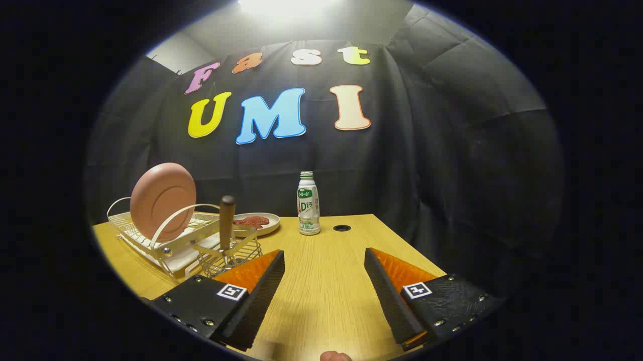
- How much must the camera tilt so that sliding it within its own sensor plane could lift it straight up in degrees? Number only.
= 2
